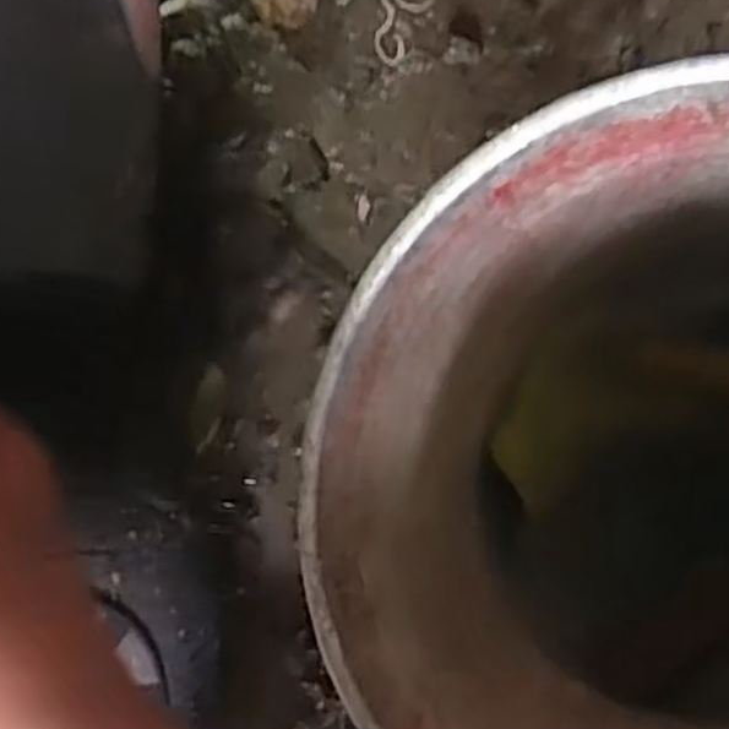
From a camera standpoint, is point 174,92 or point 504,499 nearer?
point 504,499

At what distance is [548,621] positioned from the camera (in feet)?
1.789

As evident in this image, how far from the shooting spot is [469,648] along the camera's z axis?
0.447 m

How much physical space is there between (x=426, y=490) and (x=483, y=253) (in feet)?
0.450

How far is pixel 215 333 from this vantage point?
0.707 meters

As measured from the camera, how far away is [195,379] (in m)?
0.707

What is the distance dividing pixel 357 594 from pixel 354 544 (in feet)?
0.068

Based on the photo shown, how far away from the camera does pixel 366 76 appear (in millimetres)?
687

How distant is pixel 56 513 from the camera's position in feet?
0.924

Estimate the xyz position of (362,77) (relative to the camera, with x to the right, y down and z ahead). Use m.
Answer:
(0.003, -0.182, 0.688)

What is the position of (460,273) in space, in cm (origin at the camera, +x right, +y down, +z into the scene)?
(3.9, -3.4, 39.3)

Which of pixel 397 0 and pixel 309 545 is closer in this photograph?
pixel 309 545

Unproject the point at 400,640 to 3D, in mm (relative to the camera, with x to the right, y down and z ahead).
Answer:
(14, 112, 384)

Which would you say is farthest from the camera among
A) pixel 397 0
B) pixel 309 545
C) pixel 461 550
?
pixel 397 0

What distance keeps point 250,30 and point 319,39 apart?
0.048 meters

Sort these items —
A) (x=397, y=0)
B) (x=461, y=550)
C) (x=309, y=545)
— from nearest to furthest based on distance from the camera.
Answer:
(x=309, y=545) → (x=461, y=550) → (x=397, y=0)

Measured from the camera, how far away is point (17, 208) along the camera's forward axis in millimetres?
498

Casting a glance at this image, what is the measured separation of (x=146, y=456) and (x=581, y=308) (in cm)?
33.5

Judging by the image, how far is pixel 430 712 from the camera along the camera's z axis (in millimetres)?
369

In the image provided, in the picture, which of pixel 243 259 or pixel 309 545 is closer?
pixel 309 545

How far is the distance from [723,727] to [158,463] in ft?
1.378

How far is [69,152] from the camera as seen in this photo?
1.646ft

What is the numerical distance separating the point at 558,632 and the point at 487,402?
14.5 cm
